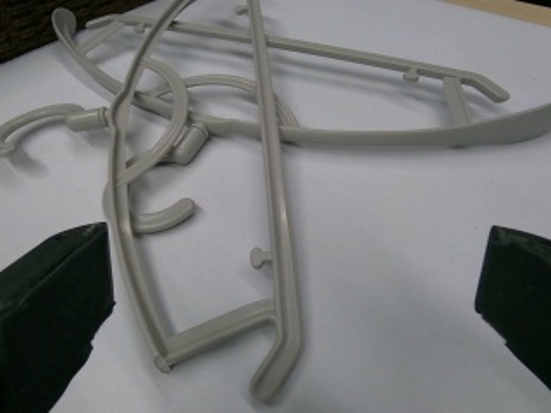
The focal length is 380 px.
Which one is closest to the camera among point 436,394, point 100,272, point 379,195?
point 100,272

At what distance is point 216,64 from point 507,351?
280 mm

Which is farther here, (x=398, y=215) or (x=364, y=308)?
(x=398, y=215)

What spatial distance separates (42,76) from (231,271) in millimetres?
265

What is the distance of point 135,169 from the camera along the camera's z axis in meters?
0.224

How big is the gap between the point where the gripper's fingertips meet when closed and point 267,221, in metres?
0.093

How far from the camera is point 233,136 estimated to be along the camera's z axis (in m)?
0.251

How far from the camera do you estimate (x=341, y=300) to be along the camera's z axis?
6.88 inches

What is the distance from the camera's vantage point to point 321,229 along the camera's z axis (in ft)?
0.659

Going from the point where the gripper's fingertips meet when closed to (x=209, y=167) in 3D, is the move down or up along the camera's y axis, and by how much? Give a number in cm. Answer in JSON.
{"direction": "up", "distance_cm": 3.1}

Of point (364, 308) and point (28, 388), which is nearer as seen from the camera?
point (28, 388)

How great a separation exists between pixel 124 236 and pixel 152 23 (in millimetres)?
218

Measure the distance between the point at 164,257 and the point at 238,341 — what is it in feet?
0.197

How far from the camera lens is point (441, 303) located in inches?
6.79

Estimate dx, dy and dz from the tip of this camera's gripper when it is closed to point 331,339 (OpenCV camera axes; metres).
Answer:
(0.021, 0.051, 0.050)

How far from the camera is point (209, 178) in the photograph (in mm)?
228

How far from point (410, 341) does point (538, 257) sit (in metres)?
0.097

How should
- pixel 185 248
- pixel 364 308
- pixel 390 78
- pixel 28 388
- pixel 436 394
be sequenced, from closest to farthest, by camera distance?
pixel 28 388, pixel 436 394, pixel 364 308, pixel 185 248, pixel 390 78

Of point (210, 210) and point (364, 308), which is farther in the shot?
point (210, 210)

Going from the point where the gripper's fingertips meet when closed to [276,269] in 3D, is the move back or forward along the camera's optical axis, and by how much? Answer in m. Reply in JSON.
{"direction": "forward", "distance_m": 0.070}

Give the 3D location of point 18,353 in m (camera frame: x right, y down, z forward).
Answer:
(-0.042, 0.024, 0.058)

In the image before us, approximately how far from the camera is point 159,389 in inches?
5.92

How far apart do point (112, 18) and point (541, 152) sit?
1.182ft

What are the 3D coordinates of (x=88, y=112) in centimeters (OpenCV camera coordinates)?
(-12.3, -6.2, 23.8)

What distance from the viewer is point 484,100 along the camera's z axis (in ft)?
0.882

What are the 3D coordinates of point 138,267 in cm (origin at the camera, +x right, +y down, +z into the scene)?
(-6.9, 3.1, 18.5)

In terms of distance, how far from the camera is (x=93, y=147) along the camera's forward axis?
0.251 m
